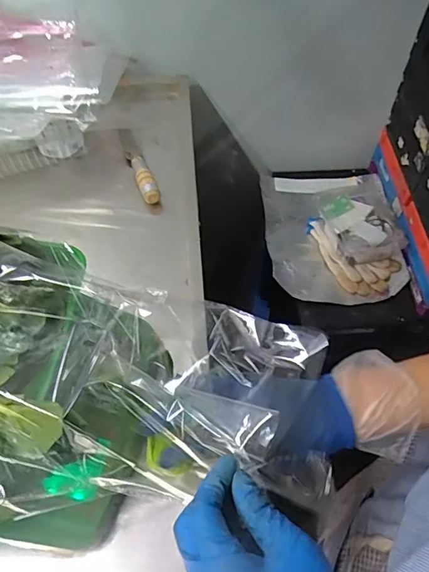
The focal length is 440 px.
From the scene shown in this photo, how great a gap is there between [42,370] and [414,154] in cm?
74.1

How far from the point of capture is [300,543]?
0.237m

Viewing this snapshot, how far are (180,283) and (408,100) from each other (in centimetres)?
58.5

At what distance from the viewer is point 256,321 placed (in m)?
0.382

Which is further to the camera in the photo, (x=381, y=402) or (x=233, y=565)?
(x=381, y=402)

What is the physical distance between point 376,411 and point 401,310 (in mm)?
563

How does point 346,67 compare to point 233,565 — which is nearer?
point 233,565

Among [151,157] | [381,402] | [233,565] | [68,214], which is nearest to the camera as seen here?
[233,565]

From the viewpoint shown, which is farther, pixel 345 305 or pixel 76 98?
pixel 345 305

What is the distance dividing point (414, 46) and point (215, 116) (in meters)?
0.376

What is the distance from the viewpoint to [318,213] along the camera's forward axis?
2.990ft

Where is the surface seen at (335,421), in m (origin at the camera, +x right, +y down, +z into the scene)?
(0.093, 0.104, 0.340)

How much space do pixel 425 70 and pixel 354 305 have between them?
43.0 centimetres

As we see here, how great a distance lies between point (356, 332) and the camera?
0.842 m

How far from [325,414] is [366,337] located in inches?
21.26

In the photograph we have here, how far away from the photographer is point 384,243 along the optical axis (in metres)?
0.821

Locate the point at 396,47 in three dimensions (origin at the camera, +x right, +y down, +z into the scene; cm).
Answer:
(33.1, -43.3, 80.3)

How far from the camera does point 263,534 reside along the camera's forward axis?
0.244 metres

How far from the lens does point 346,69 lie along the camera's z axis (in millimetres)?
914

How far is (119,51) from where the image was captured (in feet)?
2.381

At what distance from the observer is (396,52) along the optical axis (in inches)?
32.09

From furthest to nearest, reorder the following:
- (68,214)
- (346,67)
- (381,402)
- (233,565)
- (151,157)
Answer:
(346,67) > (68,214) > (151,157) > (381,402) > (233,565)

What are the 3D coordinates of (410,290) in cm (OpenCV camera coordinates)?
(38.6, 0.9, 87.2)
